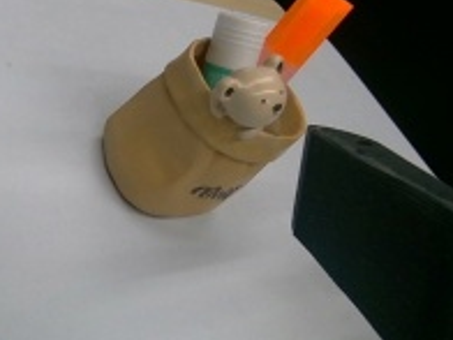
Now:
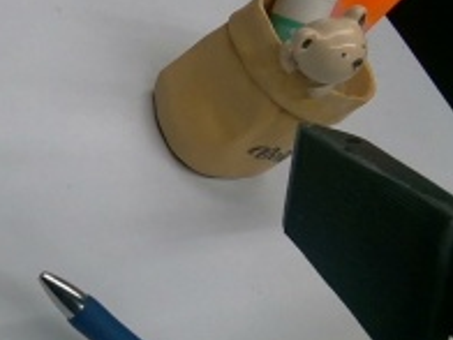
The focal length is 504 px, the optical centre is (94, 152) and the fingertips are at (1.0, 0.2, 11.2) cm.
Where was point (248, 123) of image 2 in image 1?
[187, 165]
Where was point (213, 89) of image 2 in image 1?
[154, 134]
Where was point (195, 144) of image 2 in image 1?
[141, 186]
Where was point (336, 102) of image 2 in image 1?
[266, 143]
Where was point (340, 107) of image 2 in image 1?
[272, 147]
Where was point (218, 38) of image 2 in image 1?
[156, 86]
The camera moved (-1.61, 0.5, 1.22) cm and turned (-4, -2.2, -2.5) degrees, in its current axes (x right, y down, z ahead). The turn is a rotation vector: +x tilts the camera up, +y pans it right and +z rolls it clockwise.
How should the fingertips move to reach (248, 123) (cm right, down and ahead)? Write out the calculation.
Same point in image 1: (187, 165)
Lens distortion: small
With the camera's turn undone = (187, 165) rotated by (4, 2.2, 2.5) degrees = (207, 134)
Shift in x = 207 - 248 = -41 px
Pixels from centre = 207 - 94 = 113 px
Depth = (focal length * move right - pixels from centre * move ahead) / shift = (504 * (-1.61) - 113 * 1.22) / (-41) = (-811.44 - 137.86) / (-41) = -949.3 / (-41) = 23.2 cm
Right of the camera = (x - centre x) * depth / focal length = (248 - 94) * 23.2 / 504 = 7.1 cm
Down from the camera = (y - centre y) * depth / focal length = (123 - 152) * 23.2 / 504 = -1.3 cm
From the fingertips = (right, down, depth) - fingertips = (7.1, -1.3, 23.2) - (1.0, 0.2, 11.2) = (6.1, -1.5, 12.0) cm
Would the fingertips close on that exact spot? no
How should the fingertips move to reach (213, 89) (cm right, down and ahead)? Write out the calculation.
Same point in image 1: (154, 134)
Lens distortion: small
With the camera's turn undone = (154, 134) rotated by (4, 2.2, 2.5) degrees = (176, 102)
Shift in x = 176 - 213 = -37 px
Pixels from centre = 176 - 94 = 82 px
Depth = (focal length * move right - pixels from centre * move ahead) / shift = (504 * (-1.61) - 82 * 1.22) / (-37) = (-811.44 - 100.04) / (-37) = -911.48 / (-37) = 24.6 cm
Right of the camera = (x - centre x) * depth / focal length = (213 - 94) * 24.6 / 504 = 5.8 cm
Down from the camera = (y - centre y) * depth / focal length = (89 - 152) * 24.6 / 504 = -3.1 cm
From the fingertips = (right, down, depth) - fingertips = (5.8, -3.1, 24.6) - (1.0, 0.2, 11.2) = (4.8, -3.3, 13.4) cm
Would the fingertips close on that exact spot? no
